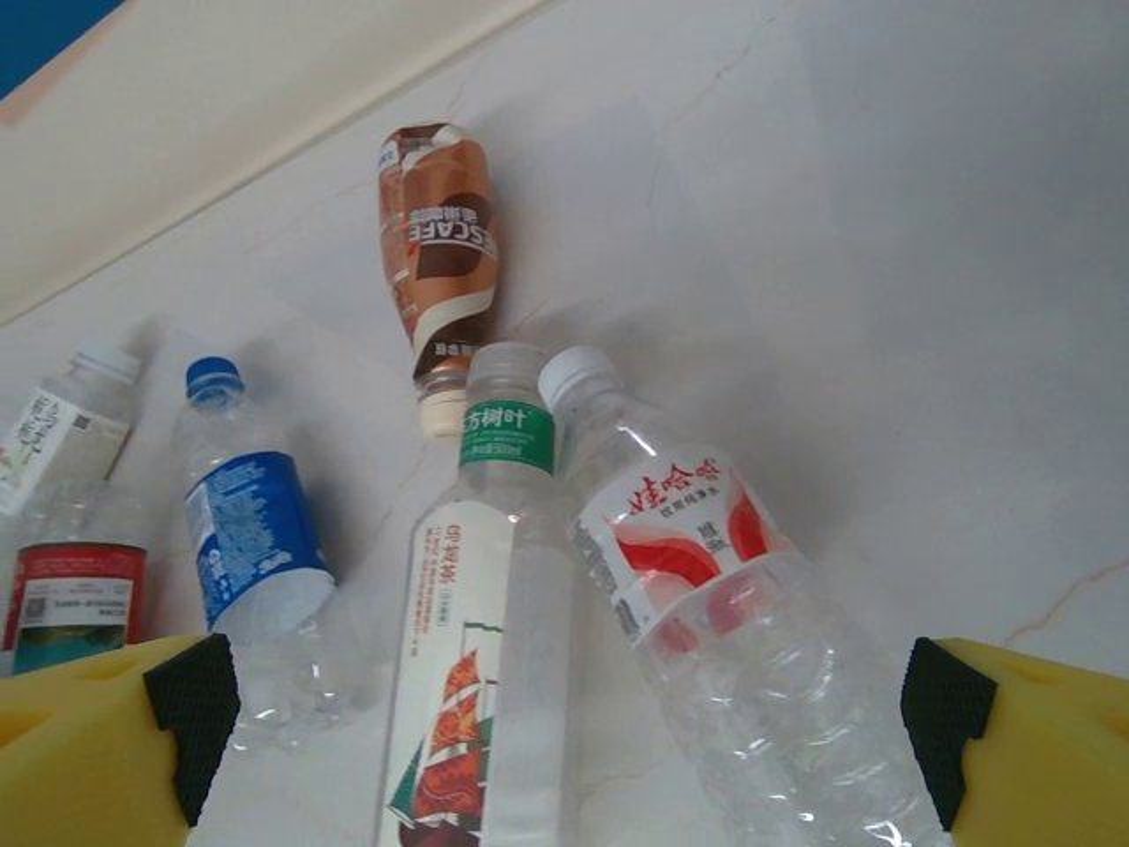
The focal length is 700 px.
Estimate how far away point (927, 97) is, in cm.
29.4
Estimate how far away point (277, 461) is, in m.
0.358
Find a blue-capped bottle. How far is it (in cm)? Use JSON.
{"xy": [265, 574], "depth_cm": 31.0}
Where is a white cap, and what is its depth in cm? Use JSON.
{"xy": [577, 362], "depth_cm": 27.7}
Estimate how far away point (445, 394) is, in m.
0.323
